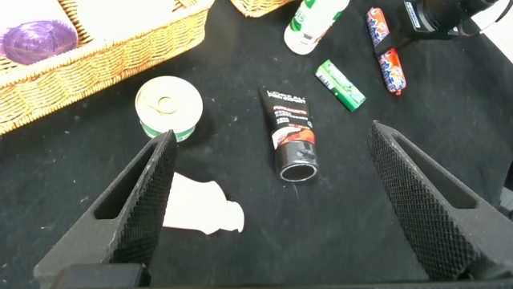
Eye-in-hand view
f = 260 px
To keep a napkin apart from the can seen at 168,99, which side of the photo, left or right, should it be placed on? right
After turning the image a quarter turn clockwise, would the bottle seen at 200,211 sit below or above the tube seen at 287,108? above
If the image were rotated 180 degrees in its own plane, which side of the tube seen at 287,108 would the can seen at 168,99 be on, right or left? right
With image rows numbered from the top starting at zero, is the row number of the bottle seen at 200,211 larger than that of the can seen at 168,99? yes
